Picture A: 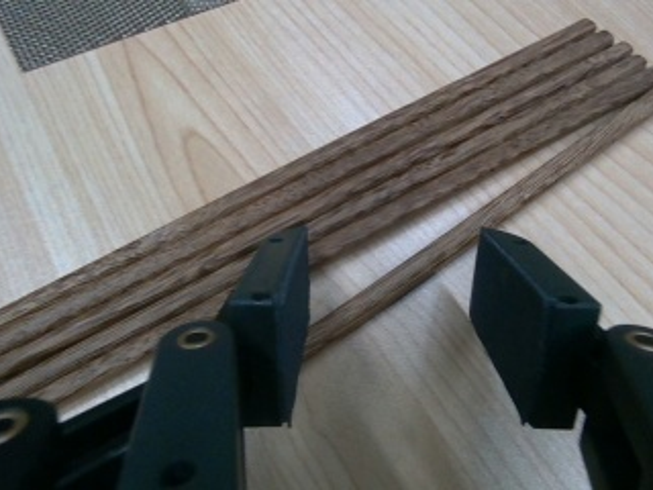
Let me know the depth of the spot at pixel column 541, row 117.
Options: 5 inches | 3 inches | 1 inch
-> 5 inches
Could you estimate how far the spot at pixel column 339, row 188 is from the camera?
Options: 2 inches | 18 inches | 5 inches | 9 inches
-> 5 inches
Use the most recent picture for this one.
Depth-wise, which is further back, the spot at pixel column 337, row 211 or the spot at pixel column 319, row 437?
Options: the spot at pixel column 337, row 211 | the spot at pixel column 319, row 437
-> the spot at pixel column 337, row 211
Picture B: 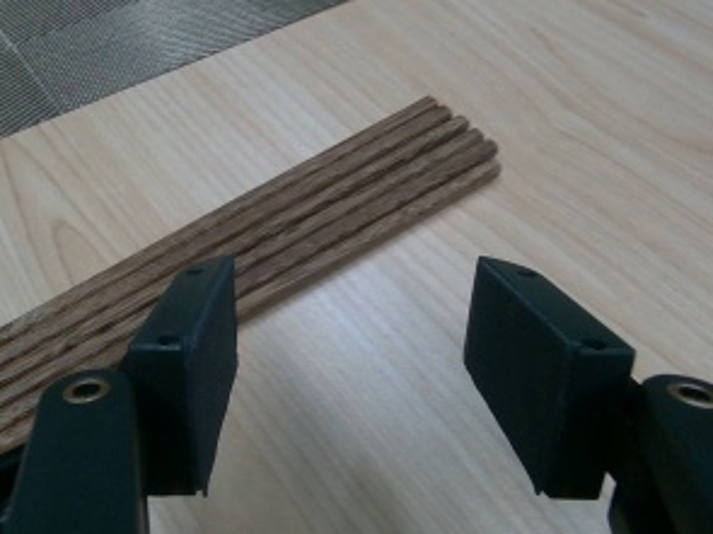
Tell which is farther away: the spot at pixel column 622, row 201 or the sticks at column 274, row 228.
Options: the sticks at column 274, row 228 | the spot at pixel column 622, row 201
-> the spot at pixel column 622, row 201
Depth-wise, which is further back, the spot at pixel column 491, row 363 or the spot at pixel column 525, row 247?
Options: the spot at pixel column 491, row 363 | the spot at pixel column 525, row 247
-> the spot at pixel column 525, row 247
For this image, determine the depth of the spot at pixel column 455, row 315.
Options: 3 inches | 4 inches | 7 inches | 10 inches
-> 7 inches
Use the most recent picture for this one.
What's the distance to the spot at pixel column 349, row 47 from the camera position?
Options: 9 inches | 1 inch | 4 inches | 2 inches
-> 9 inches
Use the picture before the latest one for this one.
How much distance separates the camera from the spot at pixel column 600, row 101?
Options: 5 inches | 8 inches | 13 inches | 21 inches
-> 5 inches
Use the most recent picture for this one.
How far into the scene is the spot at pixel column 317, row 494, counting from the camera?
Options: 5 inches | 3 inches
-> 5 inches
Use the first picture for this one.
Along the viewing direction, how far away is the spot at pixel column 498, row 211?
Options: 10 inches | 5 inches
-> 5 inches
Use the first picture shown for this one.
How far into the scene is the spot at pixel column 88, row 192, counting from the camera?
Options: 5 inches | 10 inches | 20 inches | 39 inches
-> 5 inches
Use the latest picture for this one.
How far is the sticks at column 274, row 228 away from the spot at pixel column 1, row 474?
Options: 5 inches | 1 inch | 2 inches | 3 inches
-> 5 inches
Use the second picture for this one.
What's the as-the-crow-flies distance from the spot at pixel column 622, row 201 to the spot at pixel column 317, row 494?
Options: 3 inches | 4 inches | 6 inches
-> 6 inches
